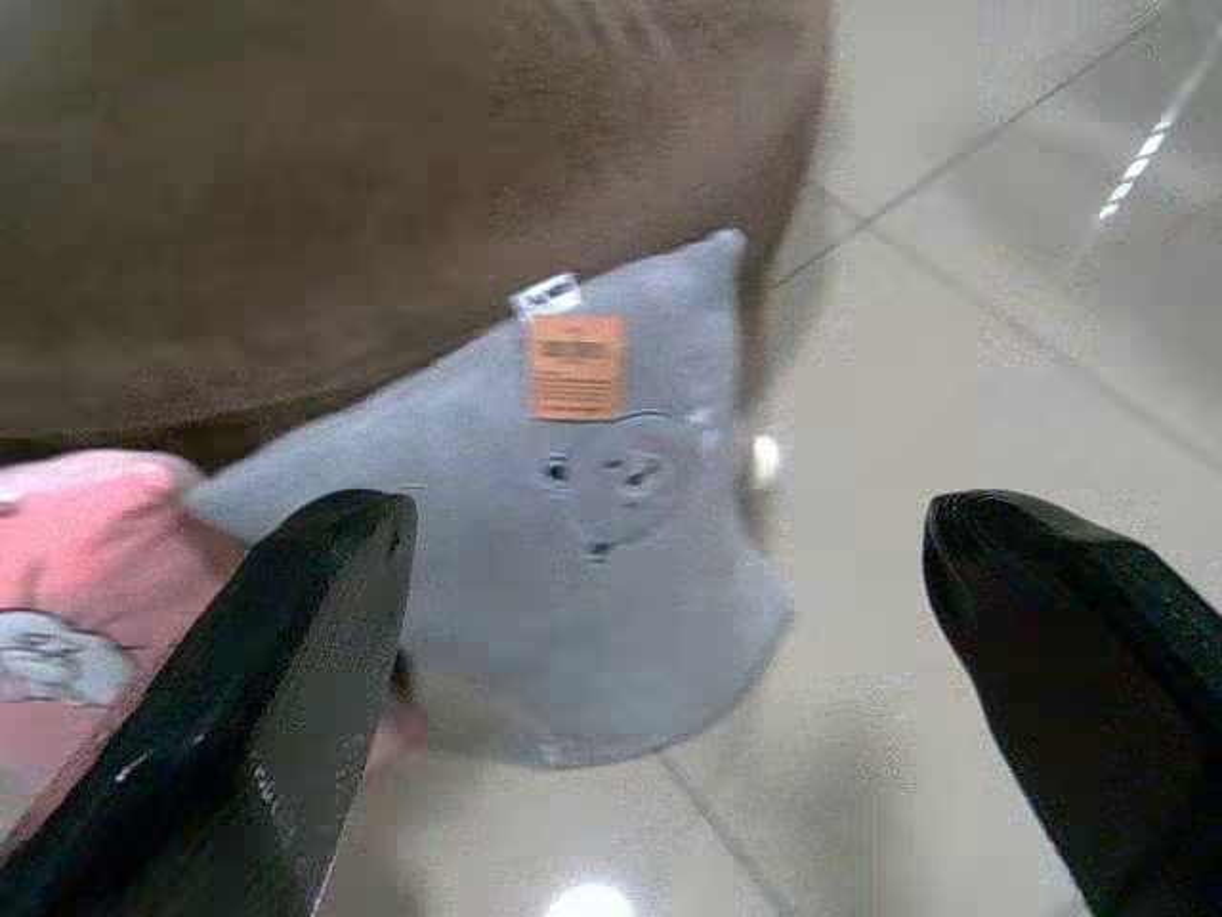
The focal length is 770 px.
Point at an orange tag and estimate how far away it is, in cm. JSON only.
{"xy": [575, 365], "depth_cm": 35.7}
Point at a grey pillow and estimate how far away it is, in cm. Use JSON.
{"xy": [575, 554], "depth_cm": 39.0}
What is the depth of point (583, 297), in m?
0.363
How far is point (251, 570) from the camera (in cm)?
7.4
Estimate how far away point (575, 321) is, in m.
0.357
